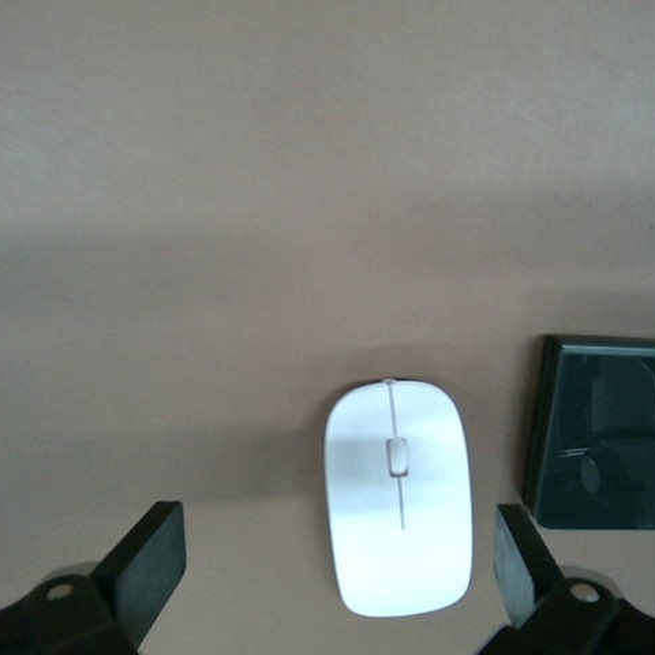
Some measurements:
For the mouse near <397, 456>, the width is 2.2 inches.
